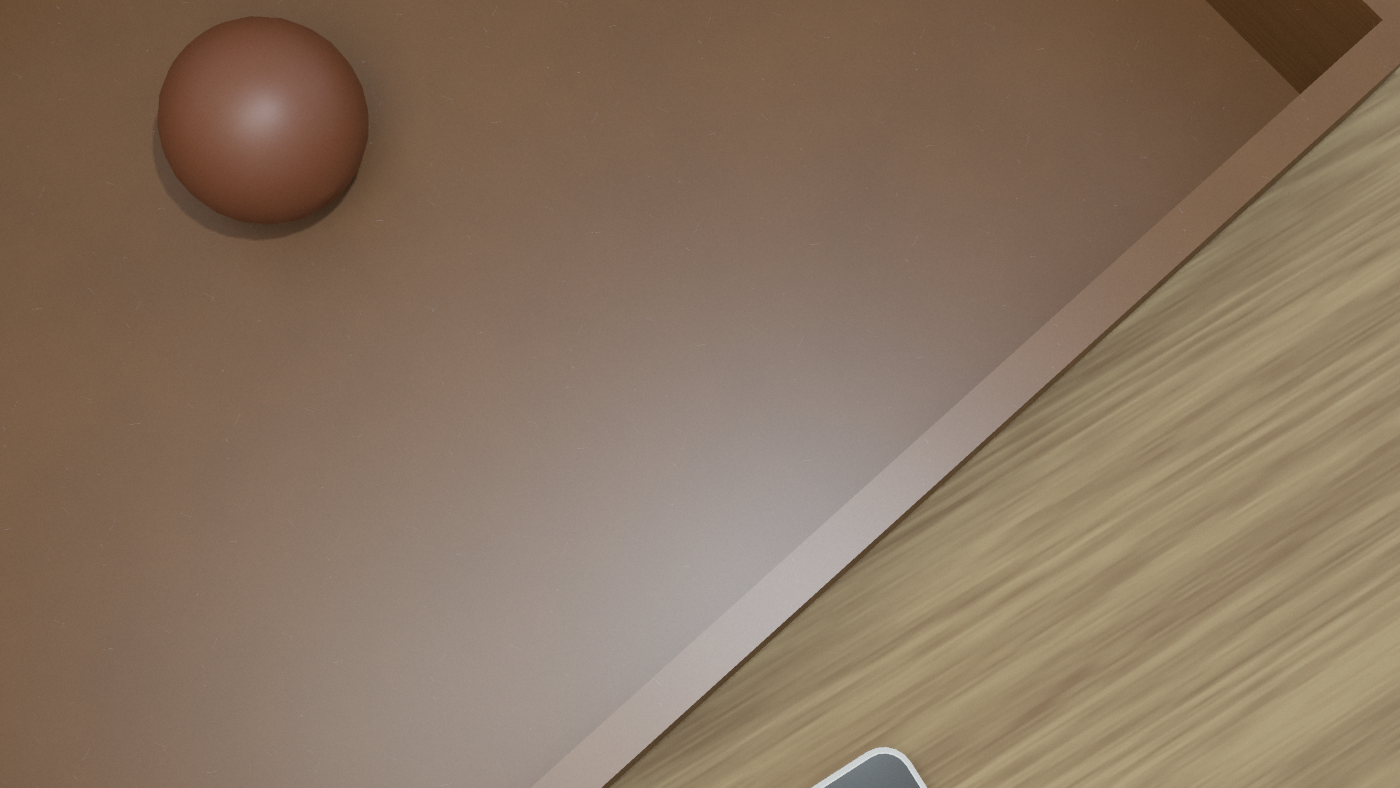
### In three-dimensional space, how far apart are the ball at pixel (x=263, y=120) and the spot at pixel (x=829, y=479)?
A. 312 mm
B. 214 mm
C. 147 mm
B

### What is the distance between the camera and the ball at pixel (x=263, y=120)?
A. 267 mm
B. 124 mm
C. 576 mm
C

### depth of the spot at pixel (x=785, y=575)
A. 2588 mm
B. 541 mm
C. 1184 mm
D. 248 mm
B

